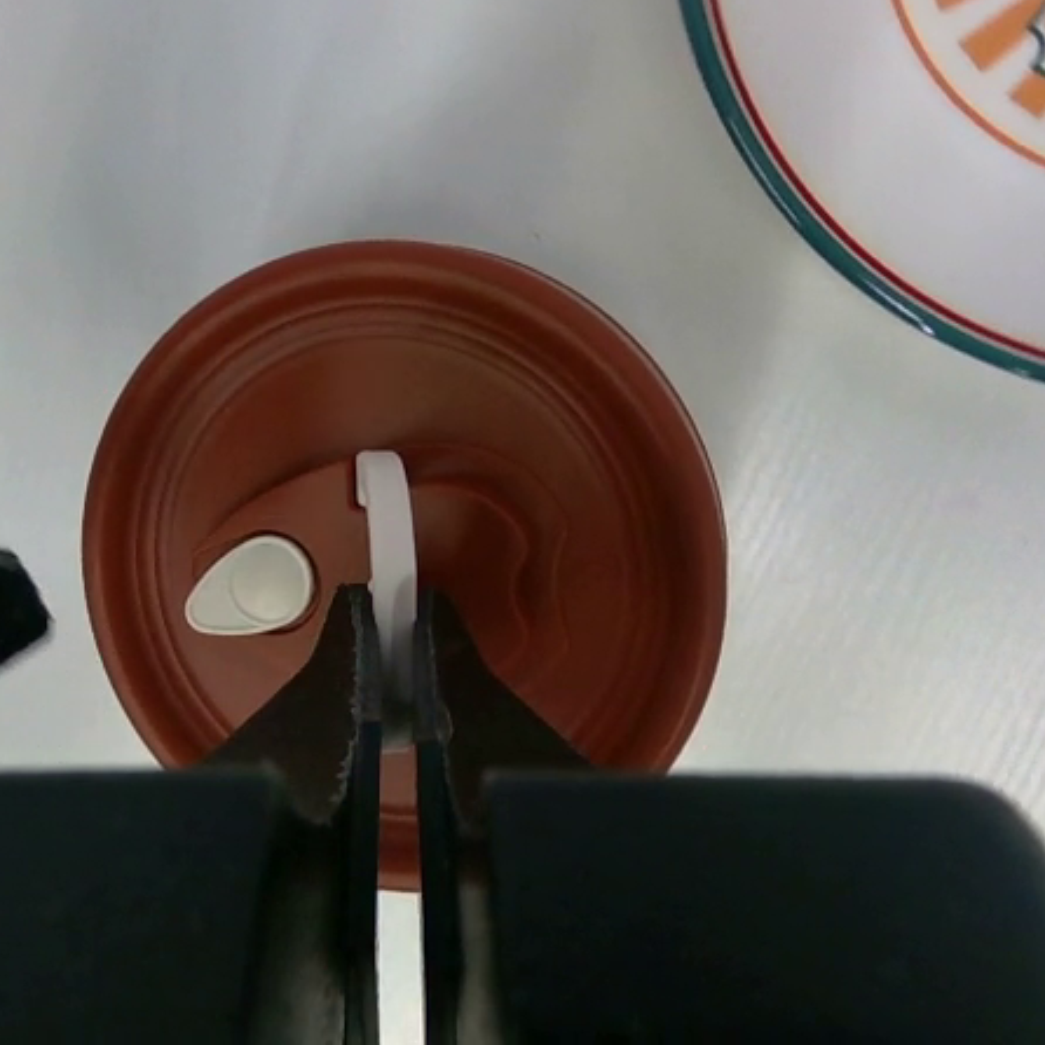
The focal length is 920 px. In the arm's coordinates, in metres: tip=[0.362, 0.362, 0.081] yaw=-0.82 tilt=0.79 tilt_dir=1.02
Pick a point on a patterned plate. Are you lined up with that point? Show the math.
Patterned plate: at (931, 85)
Going straight down, the gripper lands at: (483, 539)
Gap right in the image: about 0.089 m
Gap up in the image: about 0.093 m
Image right, in the arm's axes = (cos(yaw), sin(yaw)) = (cos(-0.82), sin(-0.82)) = (0.682, -0.731)
Image up, in the arm's axes = (-sin(yaw), cos(yaw)) = (0.731, 0.682)
Move = gap right * image right + gap up * image up = 0.089 * (0.682, -0.731) + 0.093 * (0.731, 0.682) = (0.129, -0.002) m
New position = tip + move = (0.362, 0.362) + (0.129, -0.002) = (0.491, 0.360) m
Distance to move = sqrt(0.129^2 + (-0.002)^2) = 0.129 m
Lined up (within 0.02 m)? 0.129 >= 0.02, so no
